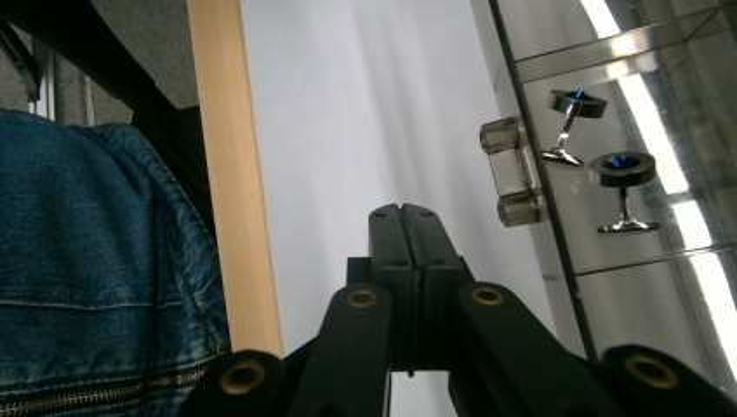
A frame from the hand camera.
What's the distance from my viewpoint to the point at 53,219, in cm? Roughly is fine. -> 24 centimeters
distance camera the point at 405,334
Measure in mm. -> 79 millimeters
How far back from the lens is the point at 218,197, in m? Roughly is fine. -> 0.25 meters
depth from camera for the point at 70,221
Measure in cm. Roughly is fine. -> 24 centimeters
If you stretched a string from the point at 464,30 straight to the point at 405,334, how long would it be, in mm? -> 198 millimeters
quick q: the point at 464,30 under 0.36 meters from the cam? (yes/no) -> yes
